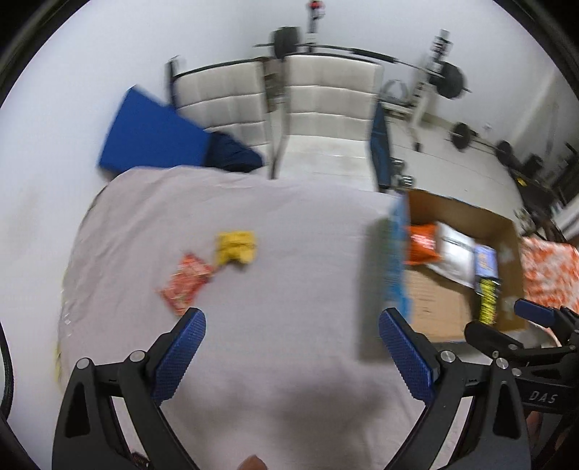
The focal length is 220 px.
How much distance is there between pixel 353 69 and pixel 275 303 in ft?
2.987

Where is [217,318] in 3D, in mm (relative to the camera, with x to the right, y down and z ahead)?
(-134, 135, 380)

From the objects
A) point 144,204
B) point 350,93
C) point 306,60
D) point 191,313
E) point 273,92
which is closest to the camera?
point 191,313

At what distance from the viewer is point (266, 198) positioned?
1.577 ft

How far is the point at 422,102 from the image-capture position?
1347 millimetres

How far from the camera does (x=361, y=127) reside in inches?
35.68

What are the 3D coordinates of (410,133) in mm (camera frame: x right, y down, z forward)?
(1096, -1015, 1623)

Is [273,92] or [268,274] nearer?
[268,274]

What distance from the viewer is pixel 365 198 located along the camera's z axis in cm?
48.1

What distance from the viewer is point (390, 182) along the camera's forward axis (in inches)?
50.24

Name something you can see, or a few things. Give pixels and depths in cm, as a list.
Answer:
- red-orange packet [185,282]: 39.0 cm
- grey cloth-covered table [282,253]: 43.0 cm
- yellow soft packet [237,247]: 41.6 cm
- blue mat [152,133]: 57.2 cm

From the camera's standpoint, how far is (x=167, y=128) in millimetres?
623

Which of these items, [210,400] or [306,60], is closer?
[210,400]

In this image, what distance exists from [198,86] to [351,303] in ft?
3.118

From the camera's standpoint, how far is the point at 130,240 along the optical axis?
1.419 feet

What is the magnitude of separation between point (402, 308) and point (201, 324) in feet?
0.928

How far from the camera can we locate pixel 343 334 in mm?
368

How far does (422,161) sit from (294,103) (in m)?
1.249
